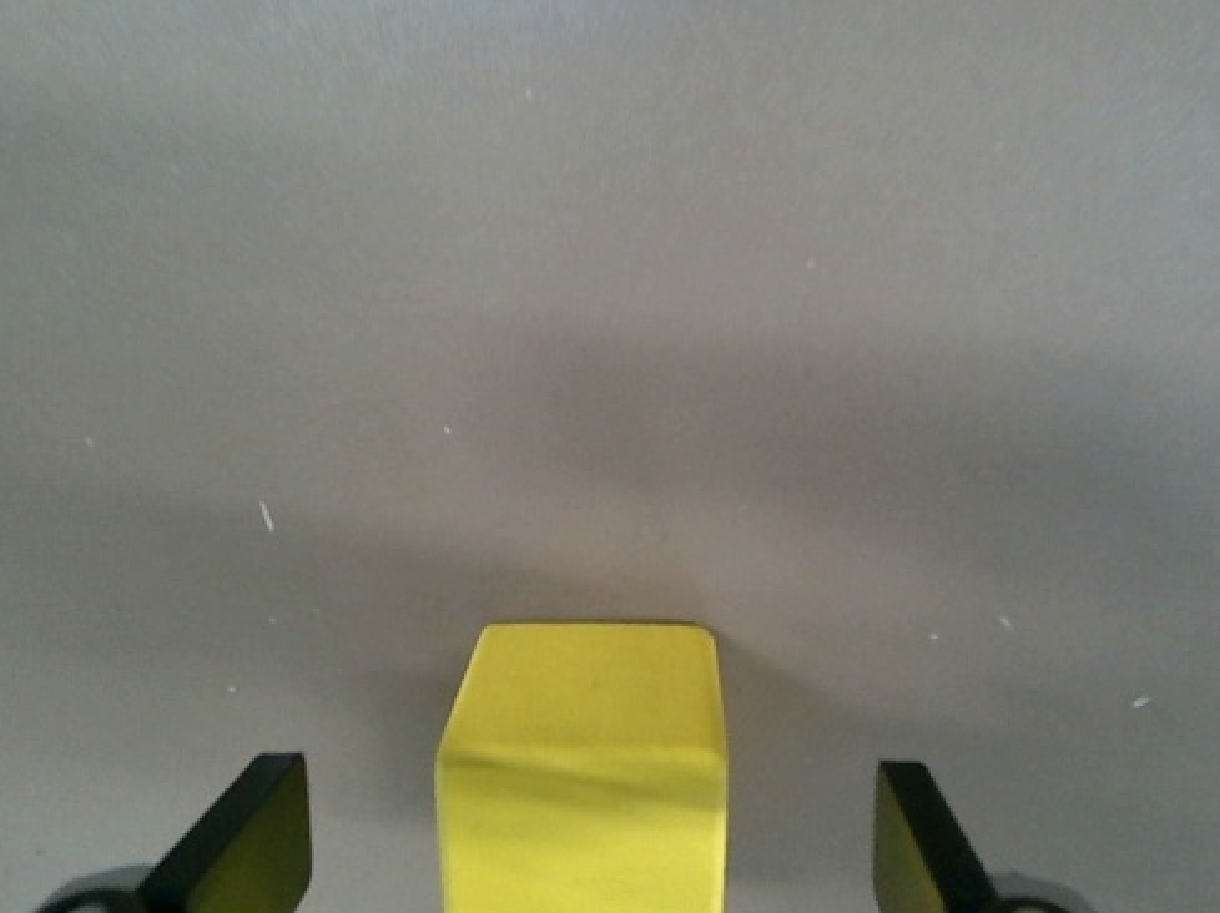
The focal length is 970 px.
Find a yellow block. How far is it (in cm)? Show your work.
Position in the image: (585, 742)
Endpoints: (437, 805), (724, 805)
Apparent size = 724 - 437 = 287 px
Actual size ≈ 4.9 cm
Distance = focal length · actual size / apparent size = 970 · 4.9 / 287 = 16.6 cm
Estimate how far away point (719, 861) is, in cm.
16.8
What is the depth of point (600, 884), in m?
0.17
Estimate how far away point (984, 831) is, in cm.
22.1
